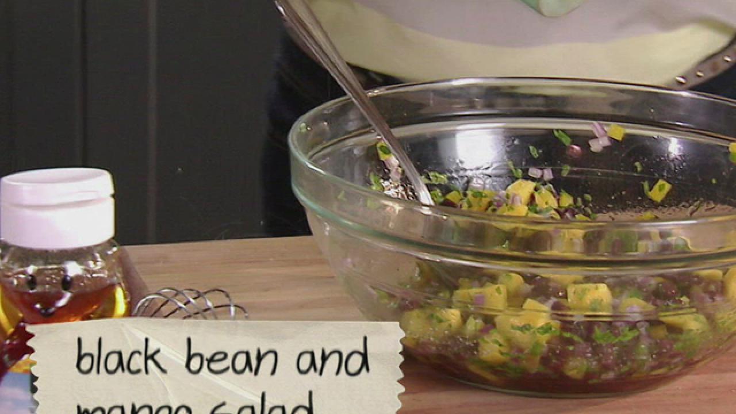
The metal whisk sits 694 mm from the camera.
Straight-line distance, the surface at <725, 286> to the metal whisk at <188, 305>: 256 mm.
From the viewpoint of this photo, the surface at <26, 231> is 554 mm away.
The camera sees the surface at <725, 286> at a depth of 580 mm.
